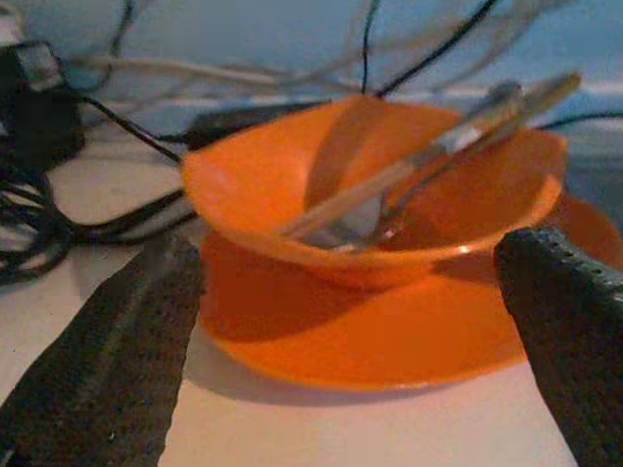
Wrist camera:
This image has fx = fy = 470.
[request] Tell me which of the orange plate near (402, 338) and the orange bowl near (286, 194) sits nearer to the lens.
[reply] orange plate
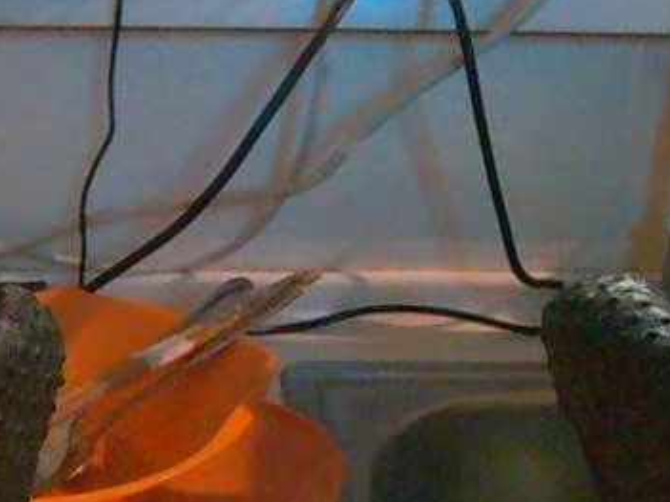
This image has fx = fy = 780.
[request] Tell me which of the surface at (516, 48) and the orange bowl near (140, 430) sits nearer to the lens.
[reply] orange bowl near (140, 430)
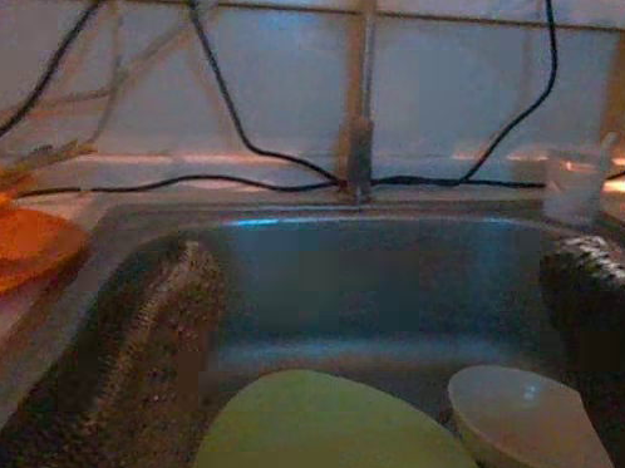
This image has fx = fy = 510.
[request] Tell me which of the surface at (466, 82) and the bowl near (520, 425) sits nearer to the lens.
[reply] bowl near (520, 425)
